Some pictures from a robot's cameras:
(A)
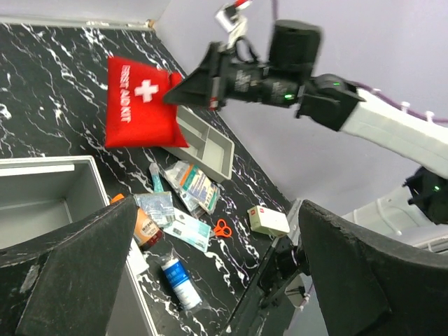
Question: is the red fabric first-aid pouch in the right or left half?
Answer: Left.

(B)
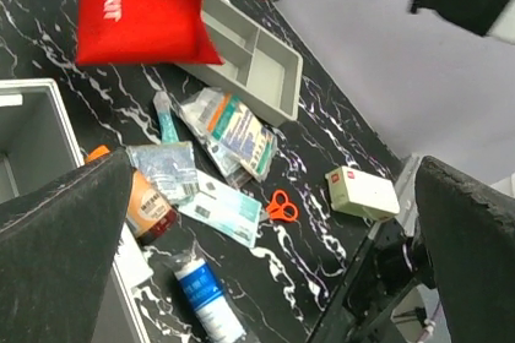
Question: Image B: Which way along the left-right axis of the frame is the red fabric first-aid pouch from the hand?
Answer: Left.

